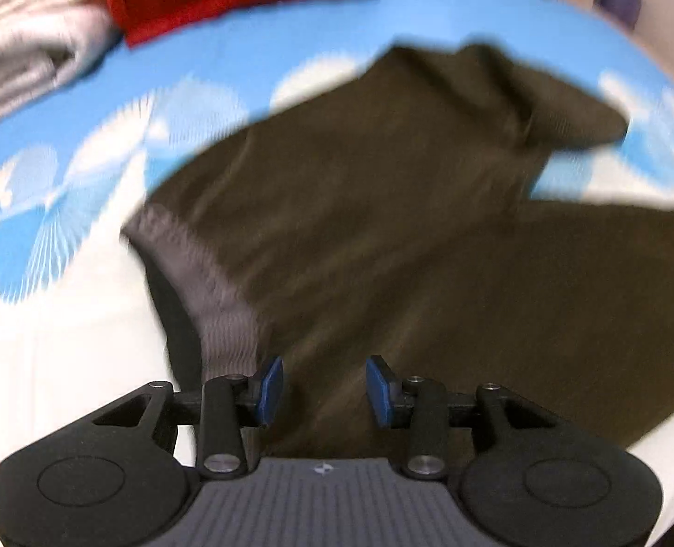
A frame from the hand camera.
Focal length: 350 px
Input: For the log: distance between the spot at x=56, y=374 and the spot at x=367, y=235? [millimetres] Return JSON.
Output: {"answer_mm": 314}
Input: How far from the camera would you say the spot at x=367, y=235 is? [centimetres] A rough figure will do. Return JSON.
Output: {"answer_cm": 26}
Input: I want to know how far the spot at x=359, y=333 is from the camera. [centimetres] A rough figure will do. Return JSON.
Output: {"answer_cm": 23}
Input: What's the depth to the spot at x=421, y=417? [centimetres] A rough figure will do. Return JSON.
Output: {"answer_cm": 8}
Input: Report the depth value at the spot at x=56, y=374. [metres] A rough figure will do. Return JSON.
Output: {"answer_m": 0.23}
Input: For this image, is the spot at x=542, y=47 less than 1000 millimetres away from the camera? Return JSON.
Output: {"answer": true}
